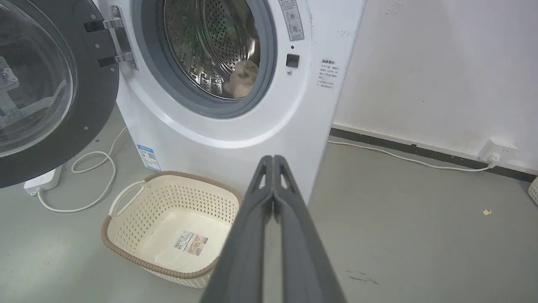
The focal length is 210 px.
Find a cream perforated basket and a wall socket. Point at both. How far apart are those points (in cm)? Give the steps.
Cream perforated basket: pixel (165, 232), depth ≈ 60.7 cm
Wall socket: pixel (494, 143), depth ≈ 78.0 cm
Offset across the image ≈ 124.8 cm
Depth offset = 78.0 − 60.7 = 17.3 cm
Distance = √(offset across the image² + depth offset²) = √(124.8² + 17.3²) = 126.0 cm
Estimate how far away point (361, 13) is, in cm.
28.8
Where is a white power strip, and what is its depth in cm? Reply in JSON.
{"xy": [43, 182], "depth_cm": 69.9}
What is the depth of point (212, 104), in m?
0.547
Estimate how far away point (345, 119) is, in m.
0.963
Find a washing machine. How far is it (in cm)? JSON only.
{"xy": [219, 70], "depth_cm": 82.4}
